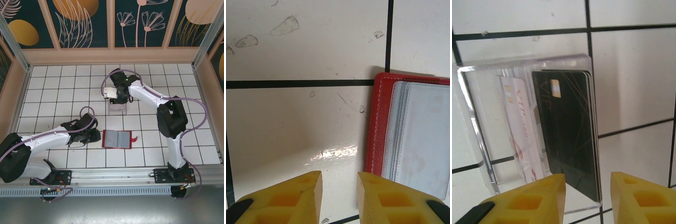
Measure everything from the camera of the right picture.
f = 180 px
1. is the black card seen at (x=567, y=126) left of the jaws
yes
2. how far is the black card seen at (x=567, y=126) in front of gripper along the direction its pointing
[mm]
34 mm
